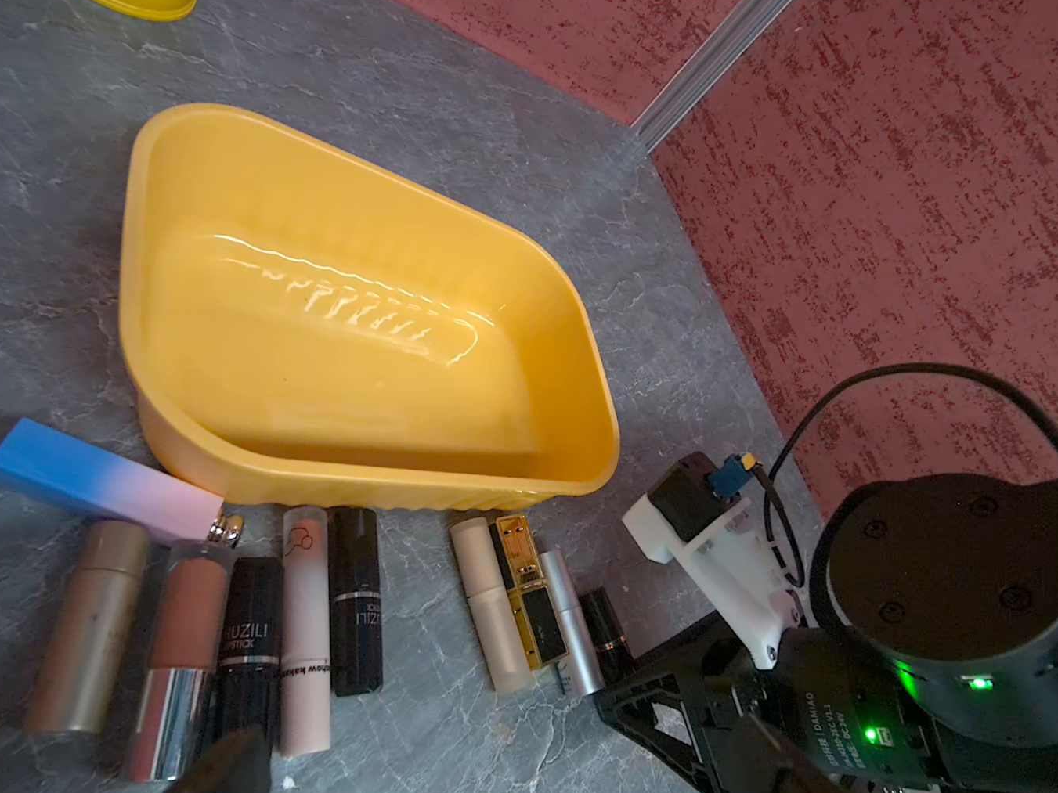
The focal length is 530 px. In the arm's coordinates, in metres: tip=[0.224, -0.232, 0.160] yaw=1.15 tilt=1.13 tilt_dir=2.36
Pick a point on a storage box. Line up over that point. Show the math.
Storage box: pixel (354, 333)
Spot straight below the gripper: (258, 778)
Offset right in the image ≈ 0.004 m
Offset up in the image ≈ 0.209 m
Image right, in the arm's axes = (cos(yaw), sin(yaw)) = (cos(1.15), sin(1.15)) = (0.408, 0.913)
Image up, in the arm's axes = (-sin(yaw), cos(yaw)) = (-0.913, 0.408)
Move = offset right * image right + offset up * image up = 0.004 * (0.408, 0.913) + 0.209 * (-0.913, 0.408) = (-0.189, 0.089) m
New position = tip + move = (0.224, -0.232) + (-0.189, 0.089) = (0.035, -0.143) m
Distance to move = sqrt((-0.189)^2 + 0.089^2) = 0.209 m
Lined up before the move (within 0.02 m)? 0.209 >= 0.02, so no
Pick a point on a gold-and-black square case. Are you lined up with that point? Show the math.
Gold-and-black square case: pixel (529, 591)
Spot straight below the gripper: (258, 778)
Offset right in the image ≈ 0.115 m
Offset up in the image ≈ 0.082 m
Image right, in the arm's axes = (cos(yaw), sin(yaw)) = (cos(1.15), sin(1.15)) = (0.408, 0.913)
Image up, in the arm's axes = (-sin(yaw), cos(yaw)) = (-0.913, 0.408)
Move = offset right * image right + offset up * image up = 0.115 * (0.408, 0.913) + 0.082 * (-0.913, 0.408) = (-0.028, 0.138) m
New position = tip + move = (0.224, -0.232) + (-0.028, 0.138) = (0.196, -0.094) m
Distance to move = sqrt((-0.028)^2 + 0.138^2) = 0.141 m
Lined up (within 0.02 m)? 0.141 >= 0.02, so no
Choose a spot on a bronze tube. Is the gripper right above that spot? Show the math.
Bronze tube: pixel (90, 625)
Spot straight below the gripper: (258, 778)
Offset right in the image ≈ -0.068 m
Offset up in the image ≈ 0.040 m
Image right, in the arm's axes = (cos(yaw), sin(yaw)) = (cos(1.15), sin(1.15)) = (0.408, 0.913)
Image up, in the arm's axes = (-sin(yaw), cos(yaw)) = (-0.913, 0.408)
Move = offset right * image right + offset up * image up = -0.068 * (0.408, 0.913) + 0.040 * (-0.913, 0.408) = (-0.064, -0.046) m
New position = tip + move = (0.224, -0.232) + (-0.064, -0.046) = (0.160, -0.278) m
Distance to move = sqrt((-0.064)^2 + (-0.046)^2) = 0.079 m
Lined up (within 0.02 m)? 0.079 >= 0.02, so no
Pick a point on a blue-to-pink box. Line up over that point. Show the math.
Blue-to-pink box: pixel (103, 477)
Spot straight below the gripper: (258, 778)
Offset right in the image ≈ -0.079 m
Offset up in the image ≈ 0.086 m
Image right, in the arm's axes = (cos(yaw), sin(yaw)) = (cos(1.15), sin(1.15)) = (0.408, 0.913)
Image up, in the arm's axes = (-sin(yaw), cos(yaw)) = (-0.913, 0.408)
Move = offset right * image right + offset up * image up = -0.079 * (0.408, 0.913) + 0.086 * (-0.913, 0.408) = (-0.111, -0.037) m
New position = tip + move = (0.224, -0.232) + (-0.111, -0.037) = (0.113, -0.269) m
Distance to move = sqrt((-0.111)^2 + (-0.037)^2) = 0.117 m
Lined up before the move (within 0.02 m)? 0.117 >= 0.02, so no
